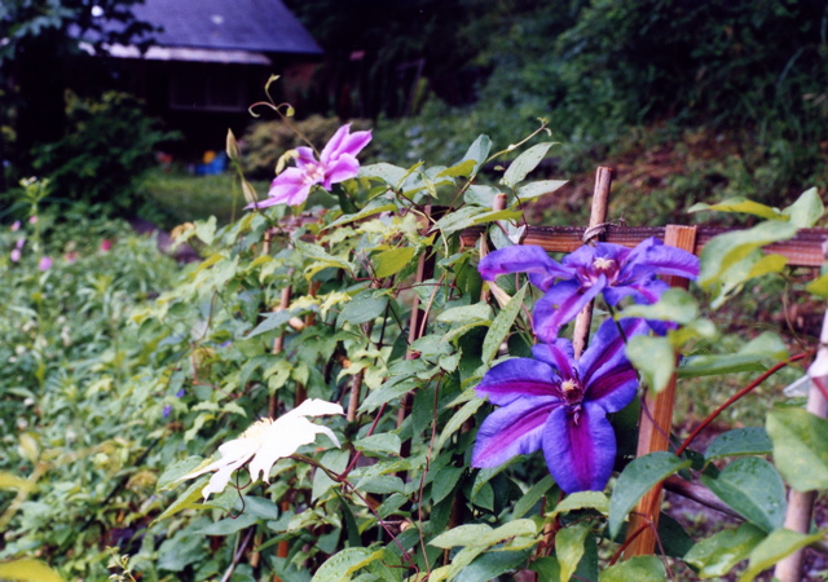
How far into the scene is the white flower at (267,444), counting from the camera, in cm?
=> 79
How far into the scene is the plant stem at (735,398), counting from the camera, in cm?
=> 67
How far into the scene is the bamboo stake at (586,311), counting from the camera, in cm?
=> 76
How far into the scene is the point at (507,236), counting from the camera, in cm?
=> 82
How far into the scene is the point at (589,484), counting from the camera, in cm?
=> 69
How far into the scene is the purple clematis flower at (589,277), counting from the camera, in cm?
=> 69
